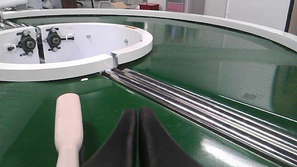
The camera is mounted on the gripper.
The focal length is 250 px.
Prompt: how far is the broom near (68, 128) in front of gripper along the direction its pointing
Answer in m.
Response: Something like 0.184 m.

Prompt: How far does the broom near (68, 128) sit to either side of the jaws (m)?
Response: Close to 0.090 m to the left.

